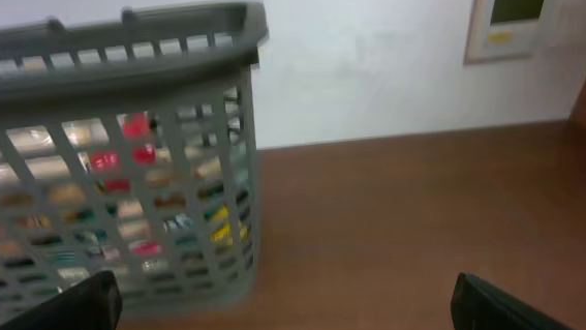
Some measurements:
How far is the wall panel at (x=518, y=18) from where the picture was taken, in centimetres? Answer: About 56.0 cm.
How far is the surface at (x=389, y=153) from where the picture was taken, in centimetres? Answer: About 61.6 cm.
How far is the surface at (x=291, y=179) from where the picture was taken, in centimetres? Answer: About 57.5 cm.
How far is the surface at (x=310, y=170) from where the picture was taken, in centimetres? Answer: About 59.2 cm.
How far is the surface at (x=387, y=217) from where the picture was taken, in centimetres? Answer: About 47.2 cm.
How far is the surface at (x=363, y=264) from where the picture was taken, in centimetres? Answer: About 40.5 cm.
